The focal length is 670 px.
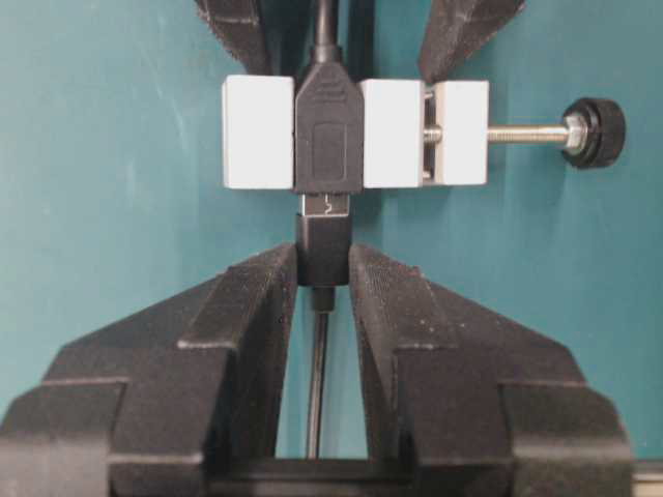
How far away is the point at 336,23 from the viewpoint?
0.165 metres

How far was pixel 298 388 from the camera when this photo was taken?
183 millimetres

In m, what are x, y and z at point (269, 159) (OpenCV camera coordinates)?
(-0.014, -0.024, 0.163)

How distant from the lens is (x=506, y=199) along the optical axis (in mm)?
189

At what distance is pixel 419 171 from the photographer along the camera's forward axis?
0.154m

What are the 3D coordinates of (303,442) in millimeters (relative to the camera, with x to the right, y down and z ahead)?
(-7, 51, 185)

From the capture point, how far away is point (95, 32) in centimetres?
16.2

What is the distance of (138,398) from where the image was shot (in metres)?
0.077

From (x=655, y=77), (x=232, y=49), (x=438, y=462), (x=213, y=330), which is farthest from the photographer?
(x=655, y=77)

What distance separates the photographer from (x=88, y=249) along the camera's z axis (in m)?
0.168

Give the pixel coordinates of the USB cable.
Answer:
(322, 254)

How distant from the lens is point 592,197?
0.194 m

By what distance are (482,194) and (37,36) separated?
4.75 inches

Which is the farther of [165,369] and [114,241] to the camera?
[114,241]

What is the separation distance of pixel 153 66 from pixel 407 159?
6.7cm

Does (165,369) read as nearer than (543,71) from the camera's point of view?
Yes

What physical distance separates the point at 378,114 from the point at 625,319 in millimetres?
99
